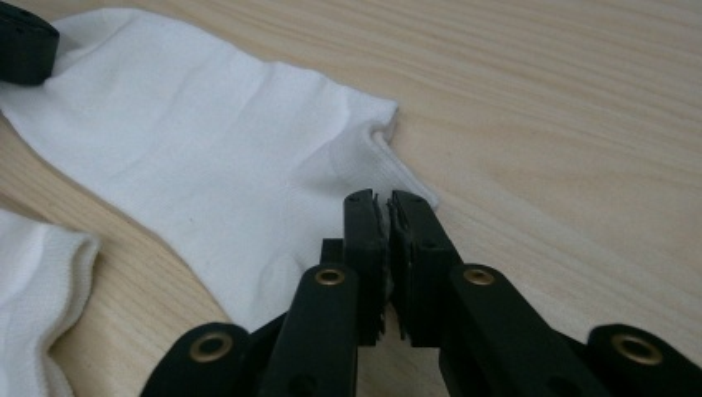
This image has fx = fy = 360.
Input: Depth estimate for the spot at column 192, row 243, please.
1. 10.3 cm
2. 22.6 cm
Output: 1
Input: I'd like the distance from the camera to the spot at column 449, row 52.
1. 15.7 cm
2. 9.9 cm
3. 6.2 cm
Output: 1
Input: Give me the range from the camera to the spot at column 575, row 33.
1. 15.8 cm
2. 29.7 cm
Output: 1
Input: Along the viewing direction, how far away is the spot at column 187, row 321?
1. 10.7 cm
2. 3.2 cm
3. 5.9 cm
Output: 1
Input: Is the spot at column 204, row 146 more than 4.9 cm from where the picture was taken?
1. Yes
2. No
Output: 1
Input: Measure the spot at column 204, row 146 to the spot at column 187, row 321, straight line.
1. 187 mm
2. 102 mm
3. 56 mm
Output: 3
